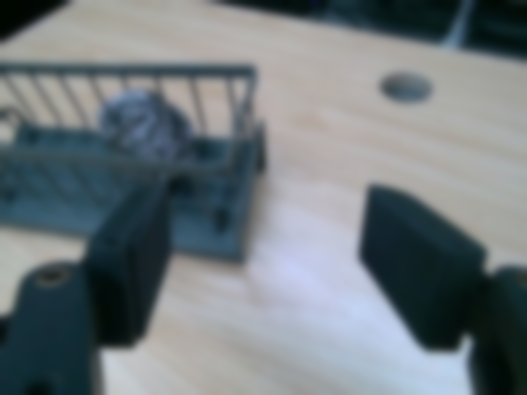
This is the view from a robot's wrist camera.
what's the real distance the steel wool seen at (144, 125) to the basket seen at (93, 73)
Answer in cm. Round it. 7
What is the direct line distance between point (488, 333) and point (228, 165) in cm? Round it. 14
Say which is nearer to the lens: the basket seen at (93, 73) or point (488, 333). point (488, 333)
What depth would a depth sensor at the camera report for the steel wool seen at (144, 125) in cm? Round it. 22
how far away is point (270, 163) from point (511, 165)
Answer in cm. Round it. 19
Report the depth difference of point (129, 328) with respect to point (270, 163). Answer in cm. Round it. -25
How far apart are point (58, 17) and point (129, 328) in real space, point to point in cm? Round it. 63
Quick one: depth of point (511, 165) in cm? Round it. 30
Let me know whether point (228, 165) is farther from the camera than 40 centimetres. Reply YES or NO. NO
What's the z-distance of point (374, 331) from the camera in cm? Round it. 23
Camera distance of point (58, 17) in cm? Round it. 54
